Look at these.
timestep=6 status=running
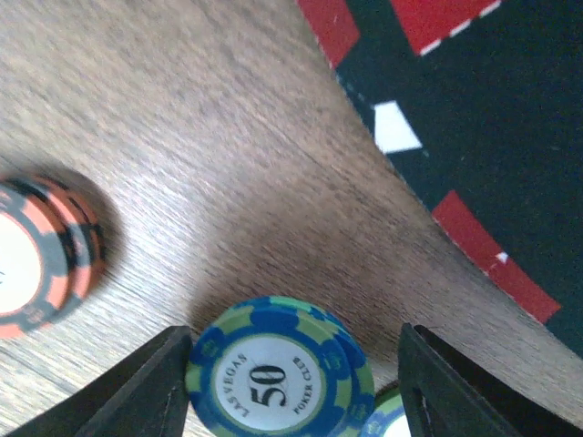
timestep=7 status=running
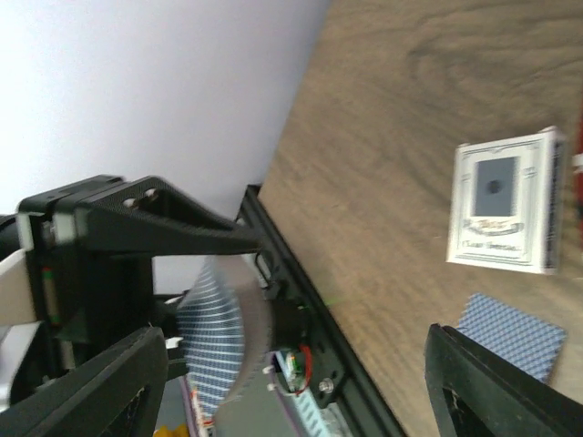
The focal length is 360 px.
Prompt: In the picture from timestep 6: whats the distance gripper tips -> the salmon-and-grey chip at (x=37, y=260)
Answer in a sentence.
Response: The salmon-and-grey chip at (x=37, y=260) is located 2.7 in from the end effector's fingertips.

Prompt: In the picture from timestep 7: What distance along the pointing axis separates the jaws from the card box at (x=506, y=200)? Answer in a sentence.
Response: The approach-axis offset between the TCP and the card box at (x=506, y=200) is 5.9 in.

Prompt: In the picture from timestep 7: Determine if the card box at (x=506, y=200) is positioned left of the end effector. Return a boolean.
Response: False

